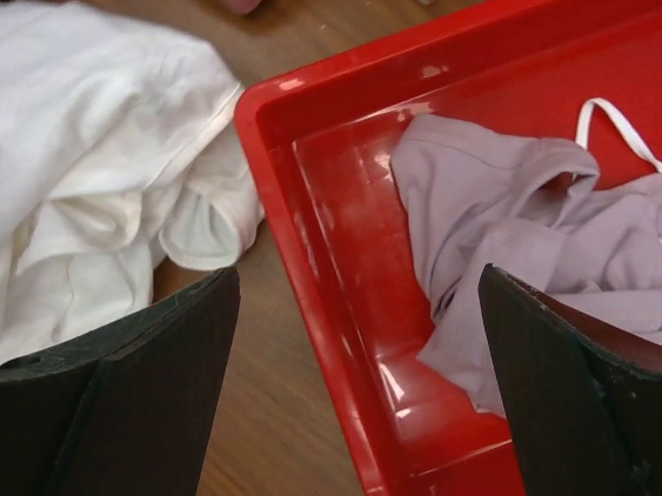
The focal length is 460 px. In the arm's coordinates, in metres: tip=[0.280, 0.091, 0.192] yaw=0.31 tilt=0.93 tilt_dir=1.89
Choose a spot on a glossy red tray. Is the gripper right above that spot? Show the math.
Glossy red tray: at (285, 202)
Where the gripper would land: (364, 261)
Error right in the picture ≈ -0.043 m
Error up in the picture ≈ 0.034 m
Picture right, in the arm's axes = (cos(yaw), sin(yaw)) = (cos(0.31), sin(0.31)) = (0.952, 0.305)
Picture up, in the arm's axes = (-sin(yaw), cos(yaw)) = (-0.305, 0.952)
Move = error right * picture right + error up * picture up = -0.043 * (0.952, 0.305) + 0.034 * (-0.305, 0.952) = (-0.051, 0.019) m
New position = tip + move = (0.280, 0.091) + (-0.051, 0.019) = (0.229, 0.110) m
Distance to move = sqrt((-0.051)^2 + 0.019^2) = 0.054 m
Lined up (within 0.02 m)? 0.054 >= 0.02, so no
